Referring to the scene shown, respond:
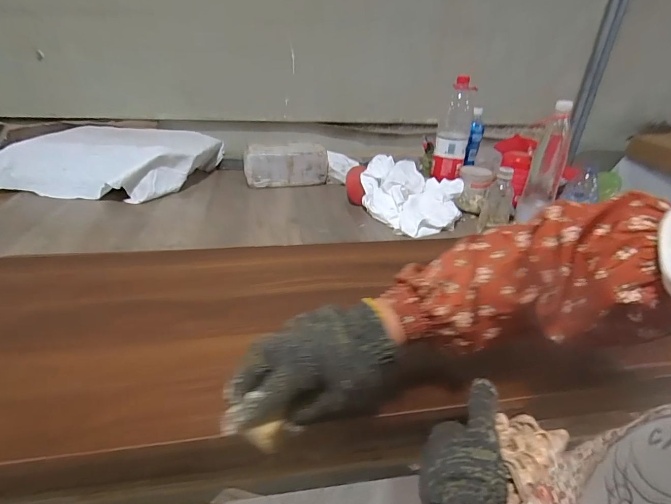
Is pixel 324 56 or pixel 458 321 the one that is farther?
pixel 324 56

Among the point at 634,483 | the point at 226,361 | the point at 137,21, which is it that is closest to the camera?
the point at 634,483

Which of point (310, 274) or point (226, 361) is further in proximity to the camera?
point (310, 274)

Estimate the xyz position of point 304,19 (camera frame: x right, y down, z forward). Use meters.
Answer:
(-0.105, -0.778, 1.261)

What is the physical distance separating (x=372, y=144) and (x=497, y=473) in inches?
50.48

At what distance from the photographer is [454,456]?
0.322 m

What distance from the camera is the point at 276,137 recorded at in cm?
138.1

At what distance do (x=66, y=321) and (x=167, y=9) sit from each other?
1.108 meters

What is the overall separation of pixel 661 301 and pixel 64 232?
0.977 metres

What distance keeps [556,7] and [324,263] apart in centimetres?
145.4

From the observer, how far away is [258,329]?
1.476 ft

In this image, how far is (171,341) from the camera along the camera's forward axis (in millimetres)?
427

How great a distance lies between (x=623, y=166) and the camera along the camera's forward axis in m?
1.488

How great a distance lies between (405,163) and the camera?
101.5 cm

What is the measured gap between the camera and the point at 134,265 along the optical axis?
54.9 centimetres

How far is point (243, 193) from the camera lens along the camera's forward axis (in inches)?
41.57

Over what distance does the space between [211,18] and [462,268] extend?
1.268 meters

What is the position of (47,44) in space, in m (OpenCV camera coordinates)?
(-0.882, -0.635, 1.156)

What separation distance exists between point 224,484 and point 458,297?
0.321 metres

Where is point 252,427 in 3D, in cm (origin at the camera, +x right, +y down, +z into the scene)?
(-6.7, 14.2, 30.4)

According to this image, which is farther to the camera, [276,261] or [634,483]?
[276,261]

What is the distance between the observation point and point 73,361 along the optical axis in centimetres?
39.3

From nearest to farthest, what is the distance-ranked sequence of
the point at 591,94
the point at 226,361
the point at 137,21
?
1. the point at 226,361
2. the point at 137,21
3. the point at 591,94
